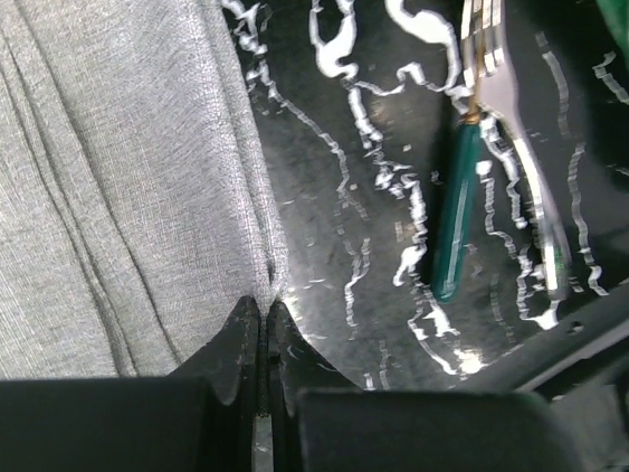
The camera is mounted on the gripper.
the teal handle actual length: 8.3 centimeters
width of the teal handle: 1.2 centimeters
